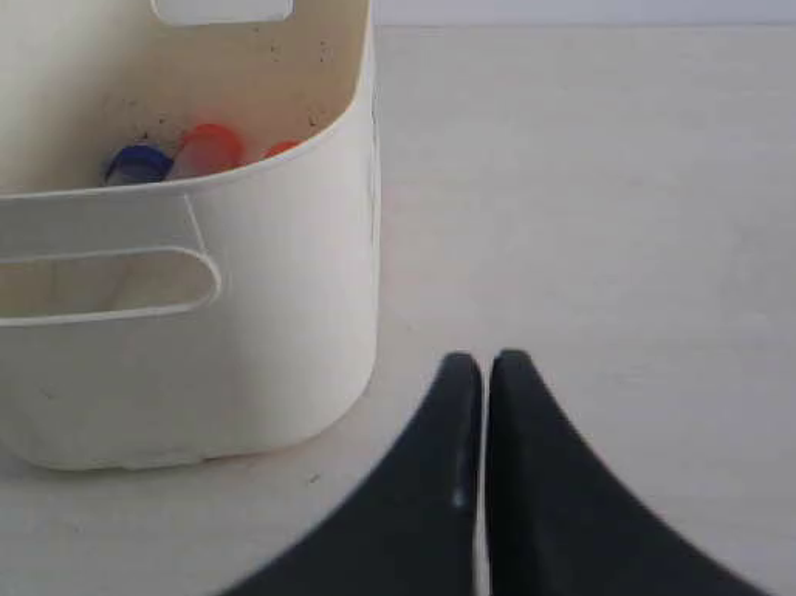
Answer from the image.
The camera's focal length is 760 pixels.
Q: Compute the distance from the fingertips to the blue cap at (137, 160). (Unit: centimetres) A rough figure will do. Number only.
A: 39
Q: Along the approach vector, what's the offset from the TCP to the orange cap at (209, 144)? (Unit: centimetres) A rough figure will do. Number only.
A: 35
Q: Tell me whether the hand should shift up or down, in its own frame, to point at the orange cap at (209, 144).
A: down
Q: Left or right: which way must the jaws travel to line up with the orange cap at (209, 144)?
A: left
